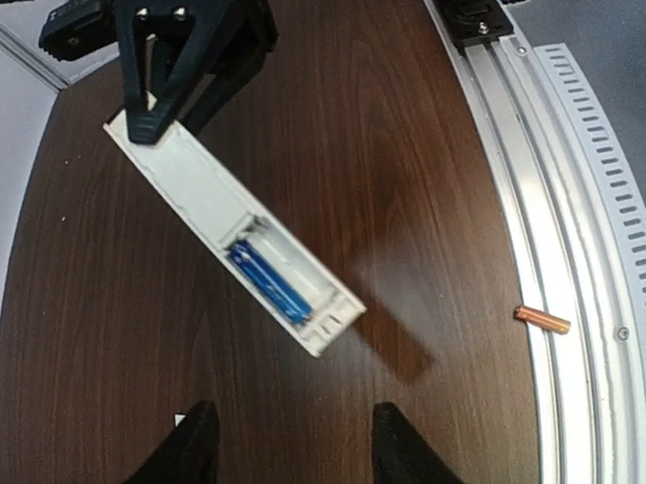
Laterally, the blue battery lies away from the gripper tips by 0.8 cm left.
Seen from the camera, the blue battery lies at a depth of 15.8 cm.
